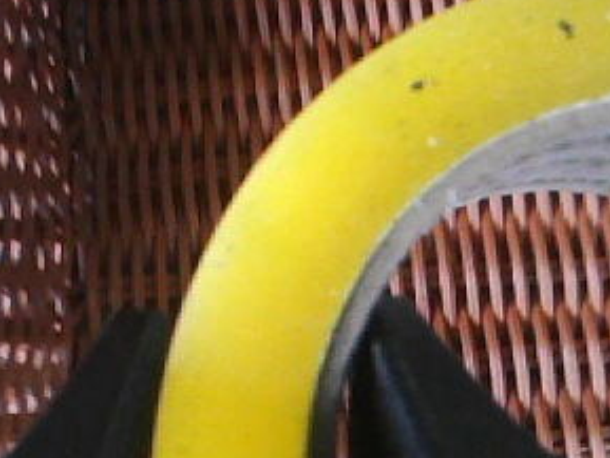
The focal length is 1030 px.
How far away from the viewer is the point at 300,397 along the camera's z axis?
0.093m

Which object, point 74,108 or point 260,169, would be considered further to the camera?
point 74,108

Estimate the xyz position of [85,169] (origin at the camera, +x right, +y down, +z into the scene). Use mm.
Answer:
(-54, -14, 253)

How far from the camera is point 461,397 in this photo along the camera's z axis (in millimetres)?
90

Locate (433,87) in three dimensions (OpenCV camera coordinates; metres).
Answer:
(0.012, -0.013, 0.097)

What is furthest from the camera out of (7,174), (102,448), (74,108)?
(74,108)

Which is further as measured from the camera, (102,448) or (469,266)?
(469,266)

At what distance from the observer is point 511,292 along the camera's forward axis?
0.242 meters

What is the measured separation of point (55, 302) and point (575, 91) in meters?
0.172

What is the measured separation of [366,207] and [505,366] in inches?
5.98

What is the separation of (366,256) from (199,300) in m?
0.016

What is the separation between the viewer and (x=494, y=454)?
0.081 meters

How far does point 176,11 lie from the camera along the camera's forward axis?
10.24 inches

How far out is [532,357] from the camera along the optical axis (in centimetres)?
23.9

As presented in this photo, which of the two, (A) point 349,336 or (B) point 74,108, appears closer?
(A) point 349,336

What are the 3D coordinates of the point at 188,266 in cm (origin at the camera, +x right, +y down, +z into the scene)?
(-2.8, 0.9, 24.7)

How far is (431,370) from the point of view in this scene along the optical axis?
0.309 feet

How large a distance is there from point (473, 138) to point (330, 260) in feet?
0.058

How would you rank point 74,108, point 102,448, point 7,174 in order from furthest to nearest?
point 74,108
point 7,174
point 102,448

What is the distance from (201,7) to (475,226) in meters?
0.088

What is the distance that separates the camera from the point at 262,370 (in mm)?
94

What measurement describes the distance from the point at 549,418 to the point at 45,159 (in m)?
0.131

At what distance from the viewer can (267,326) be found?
0.309 ft
